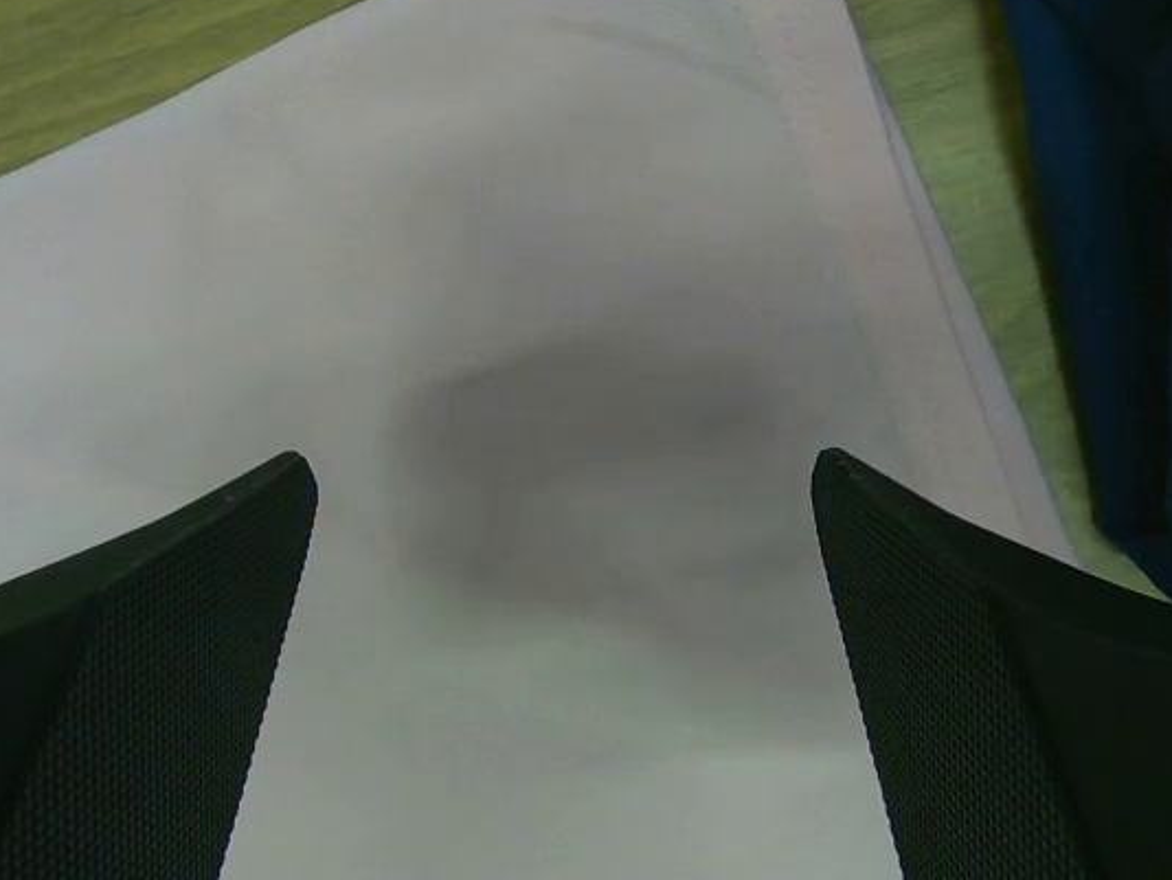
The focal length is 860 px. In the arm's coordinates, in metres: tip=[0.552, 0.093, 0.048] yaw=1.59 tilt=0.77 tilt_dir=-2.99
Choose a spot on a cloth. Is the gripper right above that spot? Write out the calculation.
Cloth: pixel (554, 242)
Spot straight below the gripper: (581, 437)
Error right in the image: about -0.004 m
Error up in the image: about 0.039 m
Image right, in the arm's axes = (cos(yaw), sin(yaw)) = (cos(1.59), sin(1.59)) = (-0.019, 1.000)
Image up, in the arm's axes = (-sin(yaw), cos(yaw)) = (-1.000, -0.019)
Move = error right * image right + error up * image up = -0.004 * (-0.019, 1.000) + 0.039 * (-1.000, -0.019) = (-0.039, -0.005) m
New position = tip + move = (0.552, 0.093) + (-0.039, -0.005) = (0.513, 0.088) m
Length of the move = sqrt((-0.039)^2 + (-0.005)^2) = 0.039 m
Lined up (within 0.02 m)? 0.039 >= 0.02, so no
